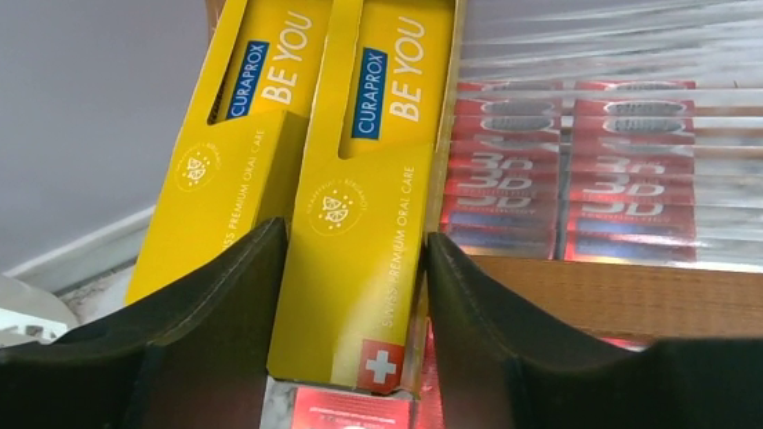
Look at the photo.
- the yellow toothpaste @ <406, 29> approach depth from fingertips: 0.062 meters
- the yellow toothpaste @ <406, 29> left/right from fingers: 0.016 meters right
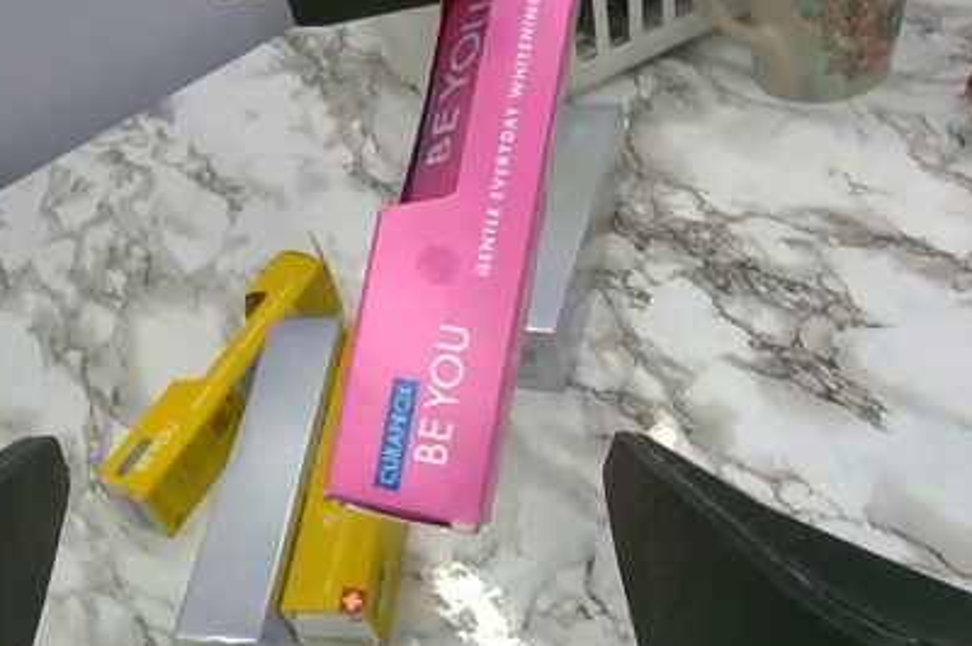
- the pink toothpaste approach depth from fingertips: 0.055 meters
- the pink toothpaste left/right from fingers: 0.023 meters right
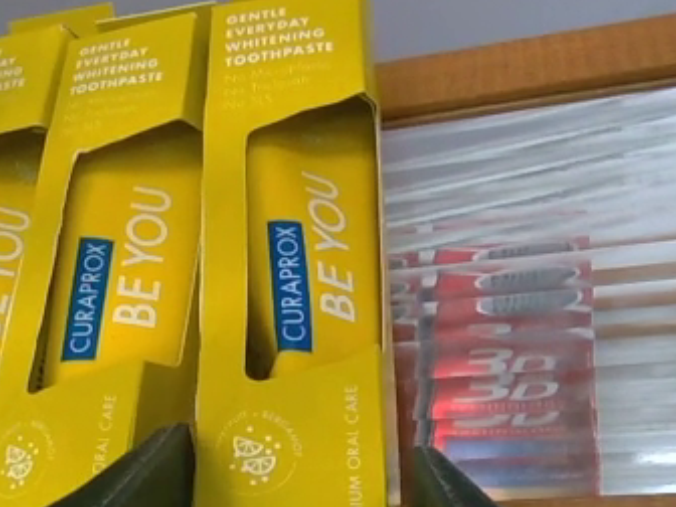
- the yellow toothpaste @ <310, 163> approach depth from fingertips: 0.066 meters
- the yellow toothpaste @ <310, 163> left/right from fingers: 0.004 meters right
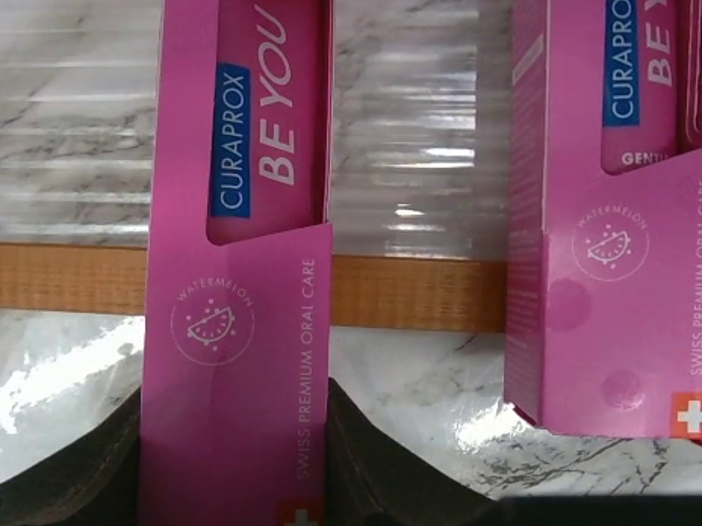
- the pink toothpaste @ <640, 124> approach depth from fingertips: 0.030 meters
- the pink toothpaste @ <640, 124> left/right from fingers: 0.086 meters right
